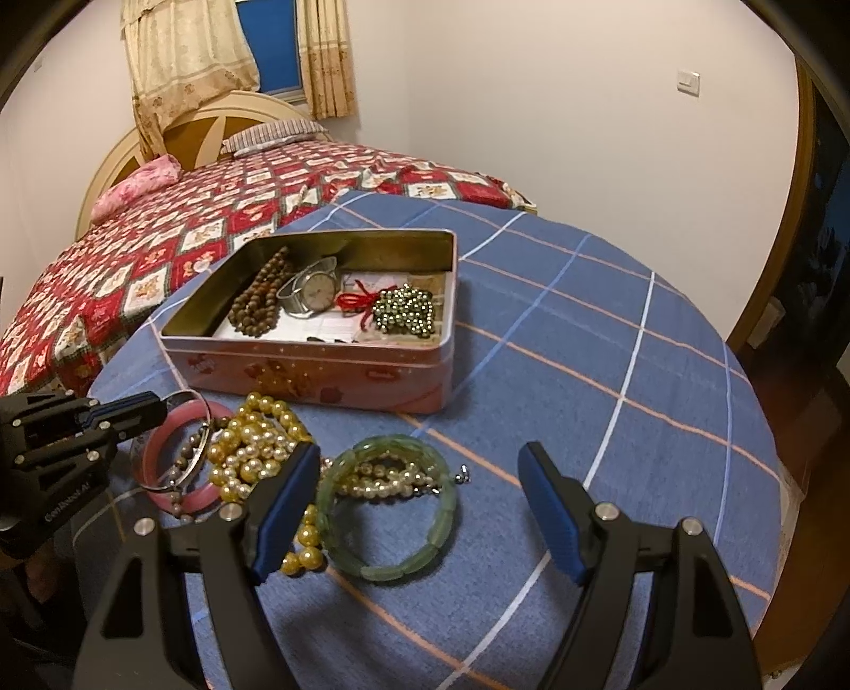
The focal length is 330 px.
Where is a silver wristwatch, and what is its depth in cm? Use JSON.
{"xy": [308, 293], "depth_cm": 23.8}
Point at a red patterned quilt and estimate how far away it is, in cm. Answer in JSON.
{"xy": [178, 238], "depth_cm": 41.5}
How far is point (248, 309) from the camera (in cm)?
23.7
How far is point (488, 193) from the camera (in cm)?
51.5
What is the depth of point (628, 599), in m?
0.04
